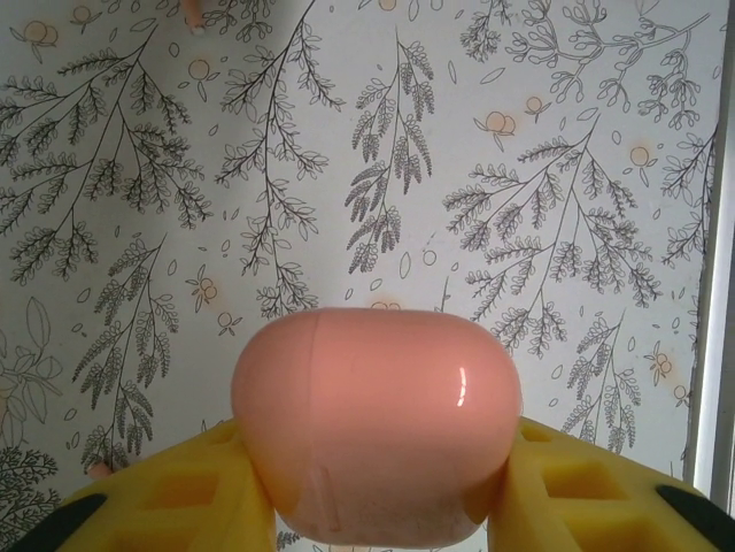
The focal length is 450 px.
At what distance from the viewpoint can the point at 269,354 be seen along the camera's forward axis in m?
0.063

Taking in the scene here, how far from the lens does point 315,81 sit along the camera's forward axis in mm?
196

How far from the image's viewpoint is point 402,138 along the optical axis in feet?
0.648

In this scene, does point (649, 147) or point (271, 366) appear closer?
point (271, 366)

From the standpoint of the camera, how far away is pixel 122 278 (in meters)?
0.184

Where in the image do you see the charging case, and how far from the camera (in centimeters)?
[373,420], 5.9 centimeters

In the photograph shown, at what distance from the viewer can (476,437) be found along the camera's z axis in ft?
0.199

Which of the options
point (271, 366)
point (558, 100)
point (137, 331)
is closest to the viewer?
point (271, 366)

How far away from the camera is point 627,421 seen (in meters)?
0.196

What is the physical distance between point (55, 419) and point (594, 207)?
9.67 inches

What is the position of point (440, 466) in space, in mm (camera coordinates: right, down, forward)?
(10, 26, 61)

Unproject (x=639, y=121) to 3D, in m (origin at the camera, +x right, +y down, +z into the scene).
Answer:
(0.125, -0.072, 0.207)

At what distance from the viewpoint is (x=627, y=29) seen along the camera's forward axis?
210 millimetres

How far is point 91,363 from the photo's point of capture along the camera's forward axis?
0.592 feet

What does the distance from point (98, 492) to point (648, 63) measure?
26.0 centimetres

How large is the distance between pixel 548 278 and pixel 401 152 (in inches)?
3.38

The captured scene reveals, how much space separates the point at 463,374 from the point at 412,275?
0.440 ft

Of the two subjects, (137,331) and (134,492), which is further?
(137,331)
